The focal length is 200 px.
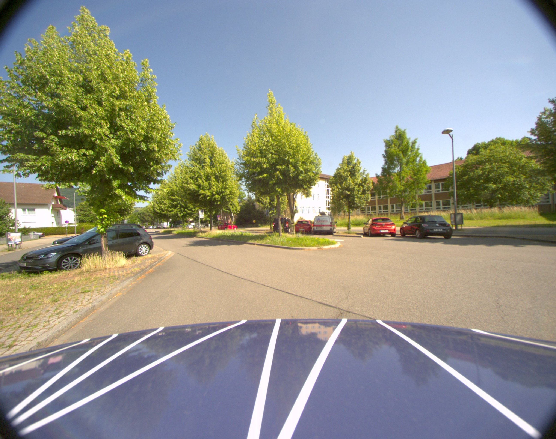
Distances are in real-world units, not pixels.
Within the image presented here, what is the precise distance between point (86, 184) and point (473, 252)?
1344cm

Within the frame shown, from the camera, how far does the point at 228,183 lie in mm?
18177

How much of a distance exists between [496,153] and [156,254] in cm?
3732

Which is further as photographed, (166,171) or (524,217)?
(524,217)

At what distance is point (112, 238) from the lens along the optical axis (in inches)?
334

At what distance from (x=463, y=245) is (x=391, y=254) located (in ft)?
15.4

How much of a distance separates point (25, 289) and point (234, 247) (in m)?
7.81

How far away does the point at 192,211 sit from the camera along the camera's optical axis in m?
29.2

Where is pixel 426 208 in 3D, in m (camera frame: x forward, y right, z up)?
(41.35, 31.22, 2.90)

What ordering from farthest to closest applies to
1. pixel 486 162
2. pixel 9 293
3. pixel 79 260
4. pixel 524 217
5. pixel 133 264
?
pixel 486 162 > pixel 524 217 > pixel 133 264 > pixel 79 260 > pixel 9 293

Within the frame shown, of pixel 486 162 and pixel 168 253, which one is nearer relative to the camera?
pixel 168 253

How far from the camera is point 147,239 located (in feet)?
32.2

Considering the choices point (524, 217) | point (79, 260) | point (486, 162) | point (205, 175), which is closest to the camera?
point (79, 260)

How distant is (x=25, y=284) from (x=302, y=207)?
45.6 meters

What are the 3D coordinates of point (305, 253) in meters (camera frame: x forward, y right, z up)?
(8.53, 1.15, -1.37)

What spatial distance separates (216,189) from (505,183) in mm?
31220

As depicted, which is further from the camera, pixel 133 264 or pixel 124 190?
pixel 133 264

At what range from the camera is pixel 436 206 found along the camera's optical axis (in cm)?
4015

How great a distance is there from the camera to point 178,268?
714cm

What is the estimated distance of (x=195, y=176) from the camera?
18.1m

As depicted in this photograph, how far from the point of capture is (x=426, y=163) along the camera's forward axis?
27360 mm

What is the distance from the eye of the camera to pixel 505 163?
23.2m

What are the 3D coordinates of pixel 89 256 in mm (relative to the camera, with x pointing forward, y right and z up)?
(7609, -7390, -1371)
